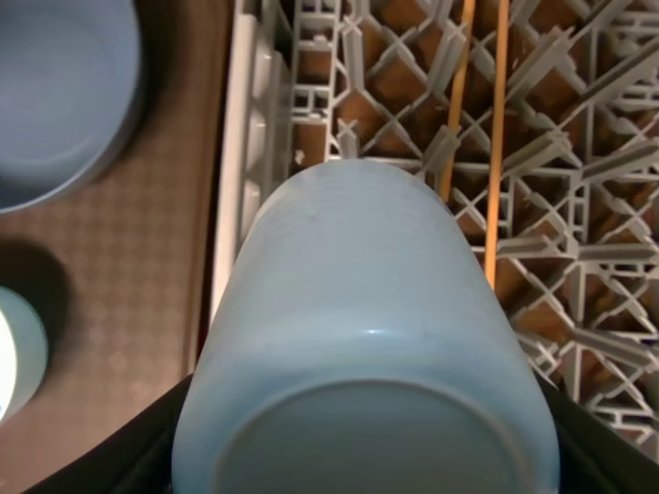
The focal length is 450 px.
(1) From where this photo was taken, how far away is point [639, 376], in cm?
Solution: About 27.3 cm.
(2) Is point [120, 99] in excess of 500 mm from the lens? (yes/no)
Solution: No.
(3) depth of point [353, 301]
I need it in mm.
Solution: About 67 mm.
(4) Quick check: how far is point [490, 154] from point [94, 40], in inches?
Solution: About 11.5 in.
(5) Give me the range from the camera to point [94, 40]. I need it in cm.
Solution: About 32.5 cm.
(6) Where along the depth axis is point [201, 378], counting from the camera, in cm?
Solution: About 7.0 cm.
